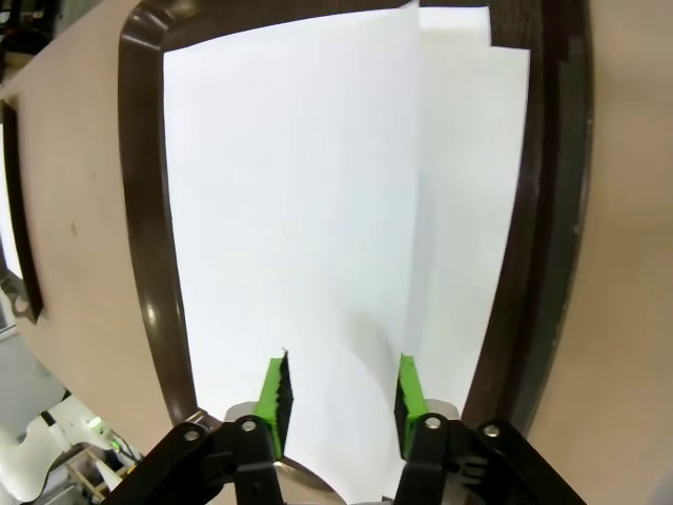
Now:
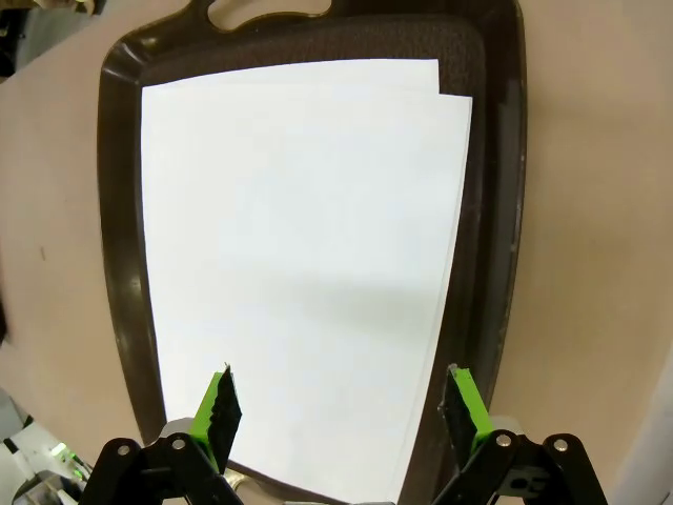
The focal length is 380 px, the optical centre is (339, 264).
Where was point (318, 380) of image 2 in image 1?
[352, 368]
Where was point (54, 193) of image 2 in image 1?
[82, 167]
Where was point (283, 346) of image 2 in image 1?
[315, 330]
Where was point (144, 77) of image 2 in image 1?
[166, 41]
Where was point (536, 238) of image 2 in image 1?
[602, 218]
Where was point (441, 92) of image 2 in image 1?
[493, 44]
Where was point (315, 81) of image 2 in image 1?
[348, 35]
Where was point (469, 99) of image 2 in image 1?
[526, 52]
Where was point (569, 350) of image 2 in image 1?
[630, 350]
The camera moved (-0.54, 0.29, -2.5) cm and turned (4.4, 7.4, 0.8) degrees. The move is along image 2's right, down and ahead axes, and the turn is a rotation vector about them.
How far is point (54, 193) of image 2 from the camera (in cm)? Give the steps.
In image 1: (82, 167)
Lens distortion: too large to triangulate
Estimated depth ≈ 31.4 cm
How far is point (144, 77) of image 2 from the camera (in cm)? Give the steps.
In image 1: (166, 41)
Lens distortion: too large to triangulate
Estimated depth ≈ 23.0 cm
